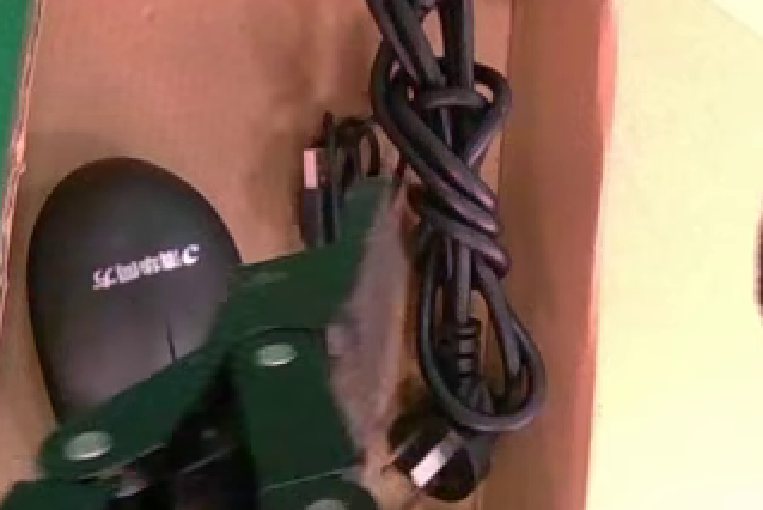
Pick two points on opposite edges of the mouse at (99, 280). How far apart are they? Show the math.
Actual span ≈ 5.7 cm
Edge pixels: (29, 316), (222, 219)
Apparent span = √((222 - 29)² + (316 - 219)²) = 216 px
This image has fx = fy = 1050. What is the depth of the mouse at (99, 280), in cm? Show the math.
Distance from the camera = focal length · actual span / apparent span = 1050 · 5.7 / 216 = 27.7 cm
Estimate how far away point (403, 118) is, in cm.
31.7
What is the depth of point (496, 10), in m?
0.357
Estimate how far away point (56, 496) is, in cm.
9.9
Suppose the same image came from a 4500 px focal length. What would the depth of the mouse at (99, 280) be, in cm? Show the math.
Distance from the camera = focal length · actual span / apparent span = 4500 · 5.7 / 216 = 118.8 cm
